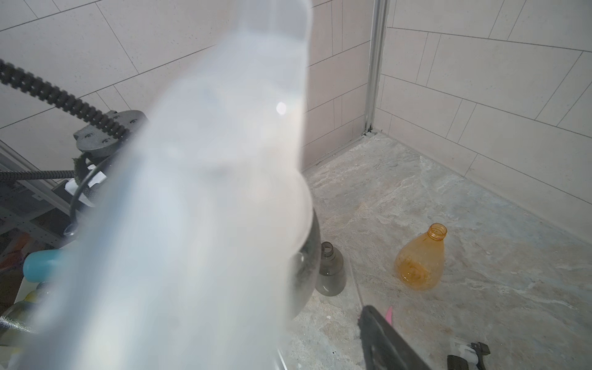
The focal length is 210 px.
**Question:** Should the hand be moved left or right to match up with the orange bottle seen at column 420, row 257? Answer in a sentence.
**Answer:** Horizontally, the orange bottle seen at column 420, row 257 is offset from the gripper to the right.

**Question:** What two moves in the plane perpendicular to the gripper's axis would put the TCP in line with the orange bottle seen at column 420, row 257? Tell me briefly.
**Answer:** You'd move 28 centimetres to the right and 21 centimetres down.

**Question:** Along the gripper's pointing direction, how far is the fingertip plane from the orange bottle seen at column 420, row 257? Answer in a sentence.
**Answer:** For the fingertips to be even with the orange bottle seen at column 420, row 257, the arm must advance 28 centimetres.

